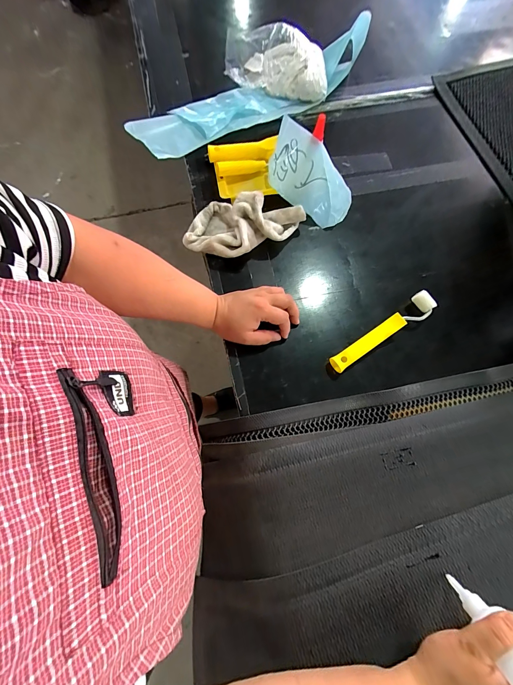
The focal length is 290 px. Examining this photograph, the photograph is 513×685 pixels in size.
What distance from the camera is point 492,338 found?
0.509m

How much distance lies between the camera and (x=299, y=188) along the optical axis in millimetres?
516

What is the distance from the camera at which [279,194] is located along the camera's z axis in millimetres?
539

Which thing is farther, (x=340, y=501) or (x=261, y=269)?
(x=261, y=269)

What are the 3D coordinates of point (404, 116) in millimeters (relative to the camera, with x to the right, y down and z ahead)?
(319, -486, 631)

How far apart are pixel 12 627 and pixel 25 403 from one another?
10.3cm

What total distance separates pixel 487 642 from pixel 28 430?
1.422ft

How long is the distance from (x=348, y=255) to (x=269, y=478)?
0.400 meters

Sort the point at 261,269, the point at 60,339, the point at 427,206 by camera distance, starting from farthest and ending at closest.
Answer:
the point at 427,206
the point at 261,269
the point at 60,339

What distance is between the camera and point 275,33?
0.562m

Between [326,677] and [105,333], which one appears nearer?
[105,333]

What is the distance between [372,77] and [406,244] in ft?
1.488

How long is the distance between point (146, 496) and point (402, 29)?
1106mm

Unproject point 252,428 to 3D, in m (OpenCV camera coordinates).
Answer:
(-0.006, 0.127, 0.431)

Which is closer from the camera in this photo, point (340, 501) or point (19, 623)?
point (19, 623)

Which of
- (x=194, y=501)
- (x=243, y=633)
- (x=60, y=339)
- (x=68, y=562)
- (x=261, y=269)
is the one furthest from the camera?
(x=261, y=269)

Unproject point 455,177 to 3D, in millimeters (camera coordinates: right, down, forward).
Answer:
(403, -333, 594)

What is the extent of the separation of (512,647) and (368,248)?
53.1 cm

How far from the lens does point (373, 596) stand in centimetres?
35.4

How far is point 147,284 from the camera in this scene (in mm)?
364

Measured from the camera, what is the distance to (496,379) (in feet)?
1.530

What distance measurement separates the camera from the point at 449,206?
57.6 centimetres

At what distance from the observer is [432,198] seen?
1.901ft
